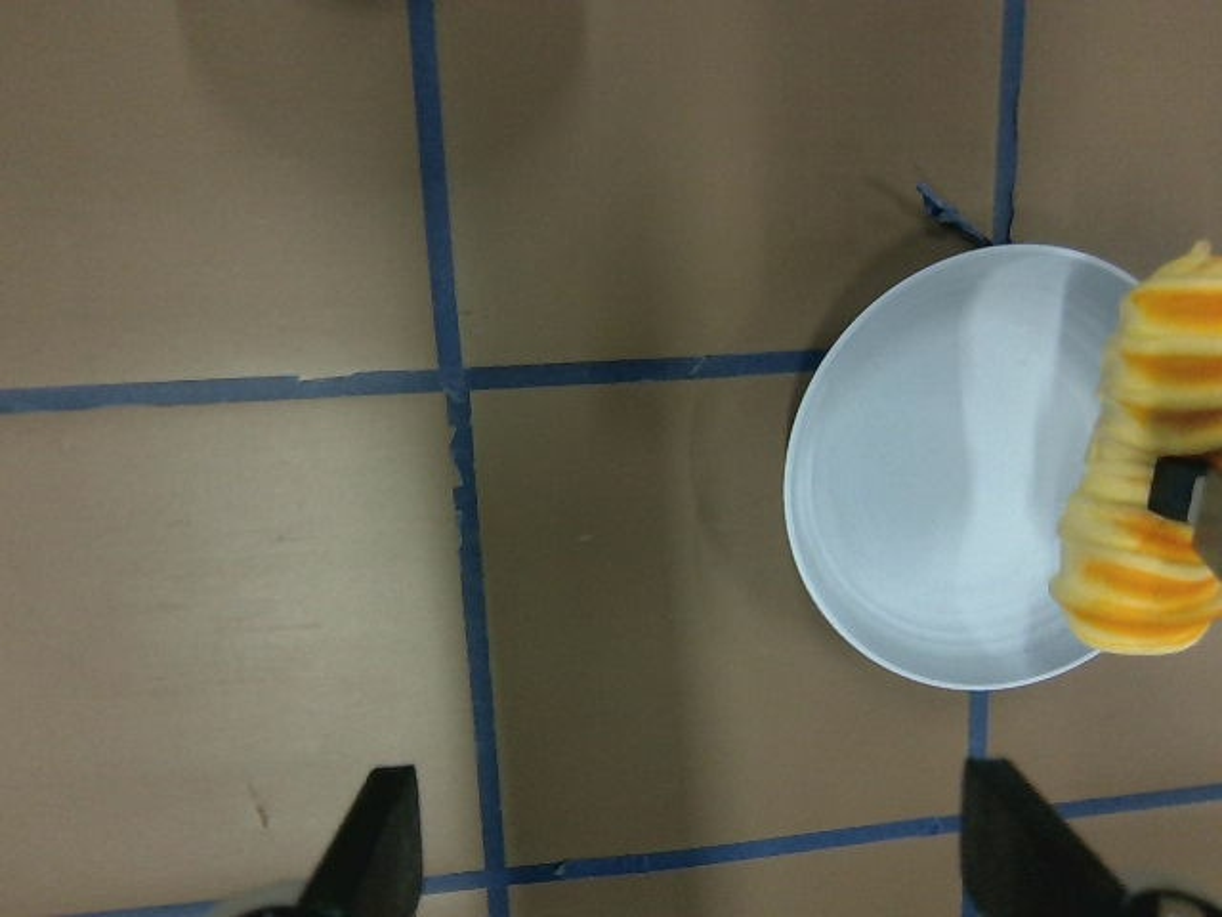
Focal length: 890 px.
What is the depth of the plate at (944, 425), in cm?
39.1
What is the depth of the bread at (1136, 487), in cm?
31.1
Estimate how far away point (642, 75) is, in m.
0.358
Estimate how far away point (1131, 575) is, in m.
0.305
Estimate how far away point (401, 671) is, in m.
0.397
